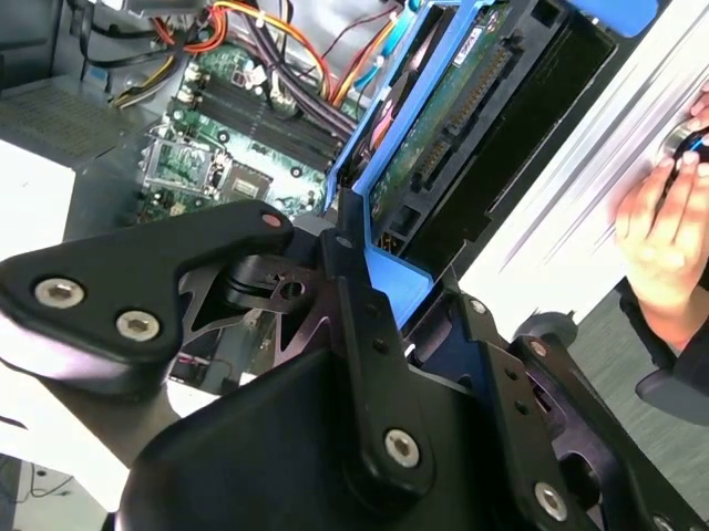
Please report the distance between the lens and the spot at pixel (130, 270).
A. 0.01 metres
B. 0.02 metres
C. 0.07 metres
D. 0.04 metres
=> C
Is the spot at pixel (402, 272) further back in the scene than the spot at pixel (30, 270)?
A. Yes
B. No
=> A
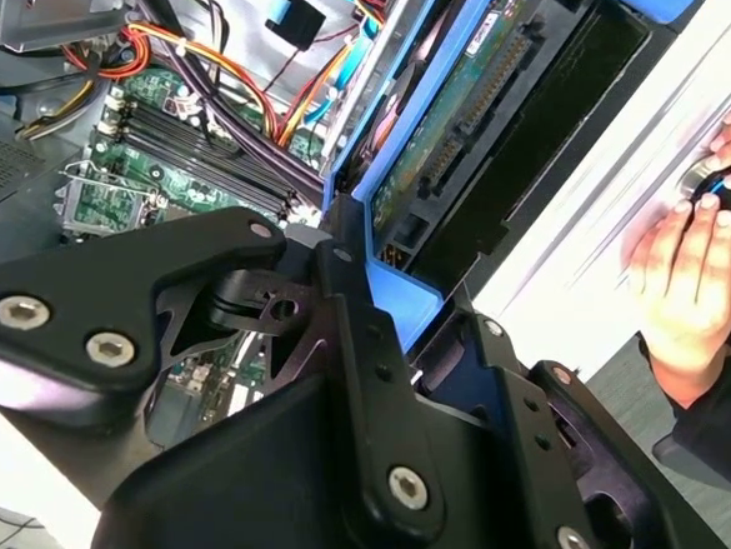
Please report the distance between the lens and the spot at pixel (716, 514).
A. 4.42 metres
B. 2.06 metres
C. 20.26 metres
D. 9.46 metres
=> B
Is the spot at pixel (219, 465) further back in the scene than the spot at pixel (158, 161)?
A. Yes
B. No
=> B
